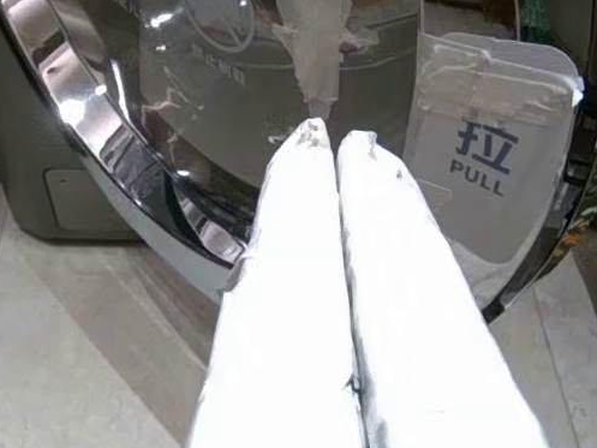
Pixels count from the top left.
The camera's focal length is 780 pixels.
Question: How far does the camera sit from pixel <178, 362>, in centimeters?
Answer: ~84.8 cm

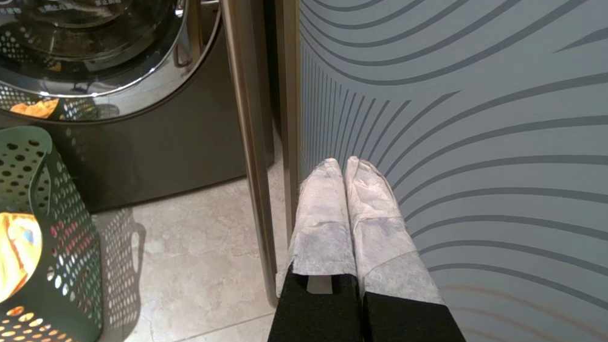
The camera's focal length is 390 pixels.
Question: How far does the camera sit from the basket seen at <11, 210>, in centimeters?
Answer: ~83.3 cm

